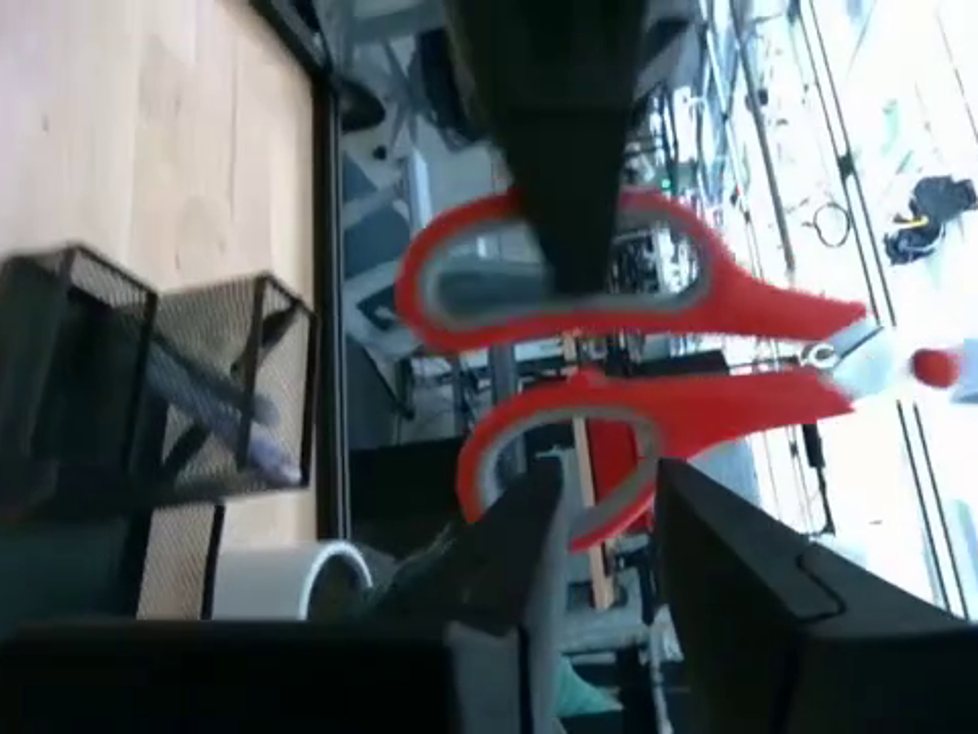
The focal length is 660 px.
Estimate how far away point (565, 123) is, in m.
0.131
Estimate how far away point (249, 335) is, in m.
0.320
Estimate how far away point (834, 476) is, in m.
3.387
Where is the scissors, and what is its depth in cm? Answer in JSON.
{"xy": [473, 302], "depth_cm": 14.2}
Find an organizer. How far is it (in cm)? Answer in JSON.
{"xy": [139, 404], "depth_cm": 31.8}
